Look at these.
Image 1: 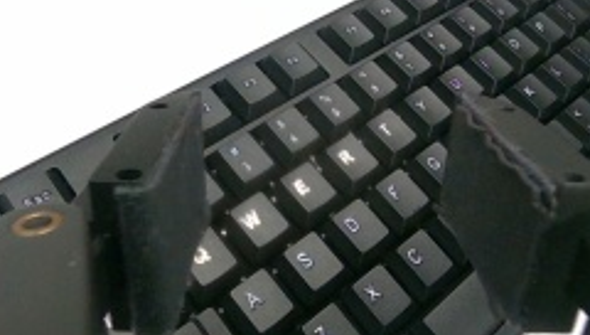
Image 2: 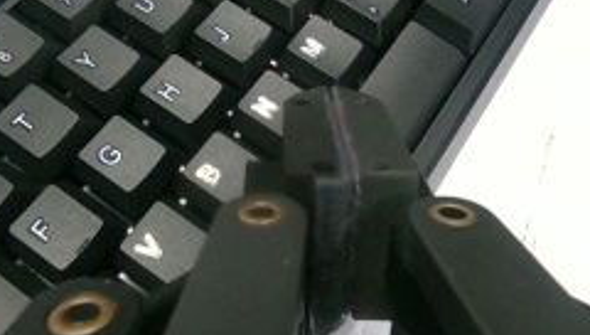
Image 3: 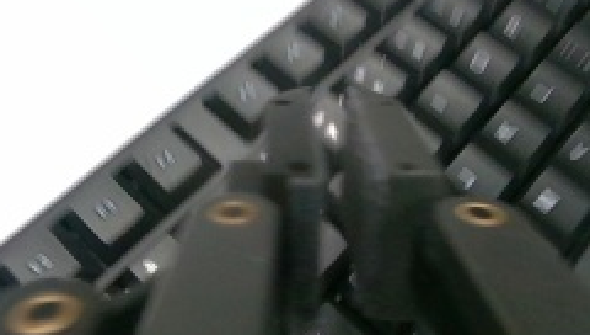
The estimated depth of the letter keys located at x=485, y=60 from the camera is 15.4 cm.
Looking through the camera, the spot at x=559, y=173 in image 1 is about 8.1 cm away.
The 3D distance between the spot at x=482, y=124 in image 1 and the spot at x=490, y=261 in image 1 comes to 2.5 cm.
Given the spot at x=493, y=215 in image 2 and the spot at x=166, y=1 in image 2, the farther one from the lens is the spot at x=166, y=1 in image 2.
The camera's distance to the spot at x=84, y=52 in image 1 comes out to 20.1 cm.
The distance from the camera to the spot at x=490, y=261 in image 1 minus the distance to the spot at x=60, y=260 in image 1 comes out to 2.6 cm.
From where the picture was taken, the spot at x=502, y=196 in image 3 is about 13.6 cm away.
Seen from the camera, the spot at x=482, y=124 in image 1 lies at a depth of 10.0 cm.
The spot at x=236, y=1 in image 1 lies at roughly 23.0 cm from the camera.
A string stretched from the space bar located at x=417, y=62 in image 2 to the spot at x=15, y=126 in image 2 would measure 8.8 cm.
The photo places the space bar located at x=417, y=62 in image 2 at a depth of 12.4 cm.
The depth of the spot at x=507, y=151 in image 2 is 13.8 cm.
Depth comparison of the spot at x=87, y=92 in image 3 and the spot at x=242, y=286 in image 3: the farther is the spot at x=87, y=92 in image 3.
